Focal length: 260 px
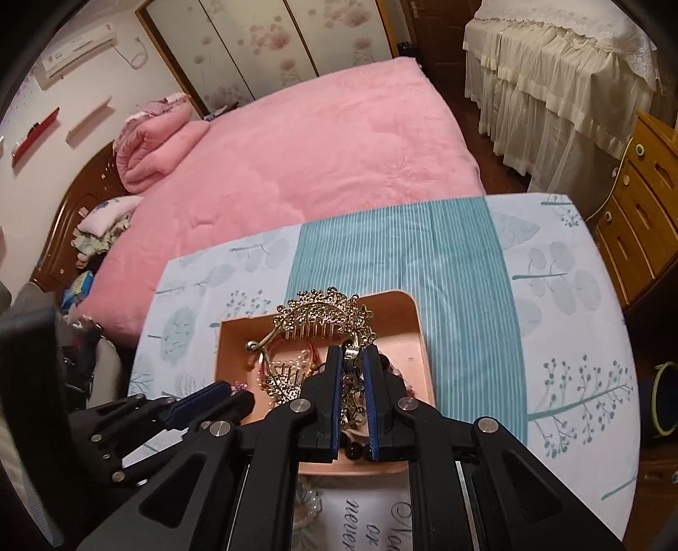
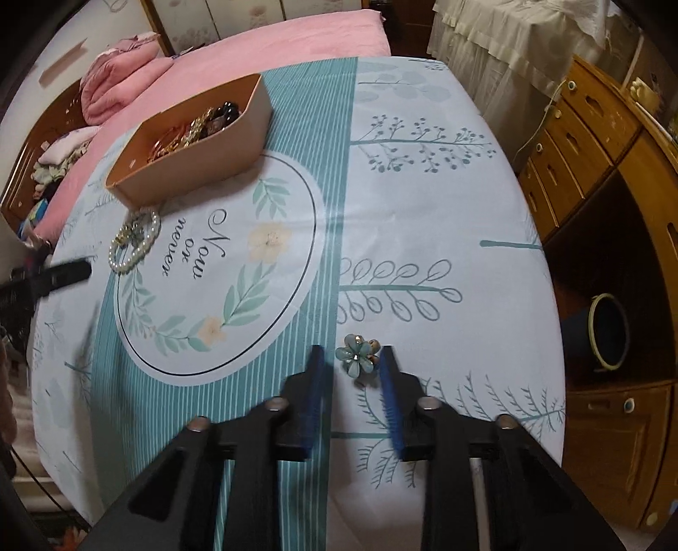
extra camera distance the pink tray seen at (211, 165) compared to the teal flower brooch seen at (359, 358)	2.0 in
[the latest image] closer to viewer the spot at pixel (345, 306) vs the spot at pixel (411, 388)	the spot at pixel (411, 388)
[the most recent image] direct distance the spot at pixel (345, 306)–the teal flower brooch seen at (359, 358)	1.3 in
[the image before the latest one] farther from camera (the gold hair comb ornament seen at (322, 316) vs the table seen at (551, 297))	the table
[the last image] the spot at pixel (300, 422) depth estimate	2.9 in
